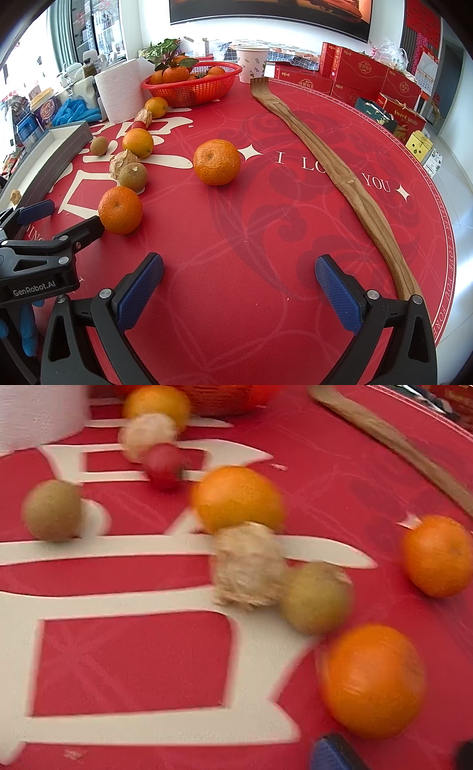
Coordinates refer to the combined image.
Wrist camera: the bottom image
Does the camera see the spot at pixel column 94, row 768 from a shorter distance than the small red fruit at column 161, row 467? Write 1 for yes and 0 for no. 1
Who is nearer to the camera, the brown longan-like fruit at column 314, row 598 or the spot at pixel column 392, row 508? The brown longan-like fruit at column 314, row 598 is the nearer one.
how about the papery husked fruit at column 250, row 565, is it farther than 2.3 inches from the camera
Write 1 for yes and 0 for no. 1
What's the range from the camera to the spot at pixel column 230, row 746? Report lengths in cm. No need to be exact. About 11 centimeters from the camera.
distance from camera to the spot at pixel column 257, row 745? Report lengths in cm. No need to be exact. Estimated at 12 centimeters.
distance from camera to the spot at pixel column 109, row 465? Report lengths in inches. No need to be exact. Estimated at 8 inches.
